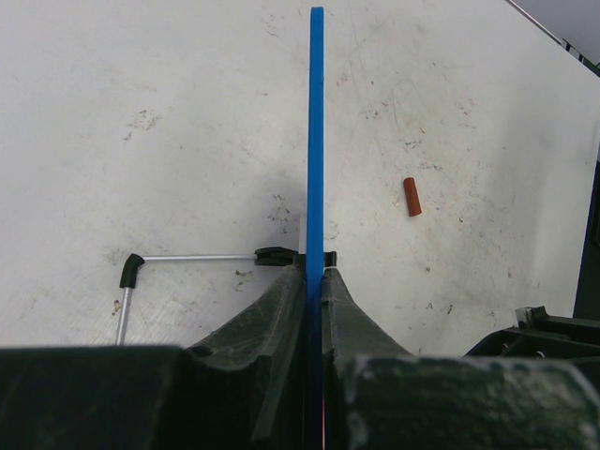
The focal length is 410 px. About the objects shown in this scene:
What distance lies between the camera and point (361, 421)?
0.030 meters

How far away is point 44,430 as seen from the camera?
0.031m

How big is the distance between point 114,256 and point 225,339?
26.7 centimetres

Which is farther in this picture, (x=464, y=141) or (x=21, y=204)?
(x=464, y=141)

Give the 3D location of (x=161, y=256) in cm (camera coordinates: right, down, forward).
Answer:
(-10.8, 2.5, 32.6)

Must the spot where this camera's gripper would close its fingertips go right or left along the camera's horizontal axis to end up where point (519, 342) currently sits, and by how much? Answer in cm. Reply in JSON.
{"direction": "right", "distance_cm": 12.6}

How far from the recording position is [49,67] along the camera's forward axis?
1.143ft

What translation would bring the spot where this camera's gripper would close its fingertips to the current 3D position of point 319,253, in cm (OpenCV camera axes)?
(0.2, -0.9, -1.5)

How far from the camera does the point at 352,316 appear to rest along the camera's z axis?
0.311ft

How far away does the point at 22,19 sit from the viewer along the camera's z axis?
13.99 inches

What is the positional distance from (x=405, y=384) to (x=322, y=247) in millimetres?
104

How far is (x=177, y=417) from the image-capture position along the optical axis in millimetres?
35

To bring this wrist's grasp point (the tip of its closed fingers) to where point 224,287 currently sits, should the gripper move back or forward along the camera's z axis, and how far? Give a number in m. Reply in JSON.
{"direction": "forward", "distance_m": 0.186}

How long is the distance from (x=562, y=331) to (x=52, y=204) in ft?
1.177

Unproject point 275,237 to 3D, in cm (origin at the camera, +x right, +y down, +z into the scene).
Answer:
(-2.1, 1.1, 36.2)

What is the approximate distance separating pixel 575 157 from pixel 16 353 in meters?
0.658

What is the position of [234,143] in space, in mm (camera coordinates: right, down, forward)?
(-59, -75, 380)

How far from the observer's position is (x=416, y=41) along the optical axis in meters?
0.506

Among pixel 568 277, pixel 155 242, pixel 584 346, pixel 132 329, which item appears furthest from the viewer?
pixel 568 277

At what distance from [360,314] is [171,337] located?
0.250 metres

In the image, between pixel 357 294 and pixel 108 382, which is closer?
pixel 108 382

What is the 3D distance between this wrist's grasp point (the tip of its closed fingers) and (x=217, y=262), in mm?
204

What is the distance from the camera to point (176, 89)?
379mm

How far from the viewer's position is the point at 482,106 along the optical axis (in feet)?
1.670

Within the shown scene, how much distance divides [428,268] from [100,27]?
15.01 inches

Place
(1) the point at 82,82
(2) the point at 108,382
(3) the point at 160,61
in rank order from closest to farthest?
(2) the point at 108,382
(1) the point at 82,82
(3) the point at 160,61

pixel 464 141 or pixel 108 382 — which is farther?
pixel 464 141
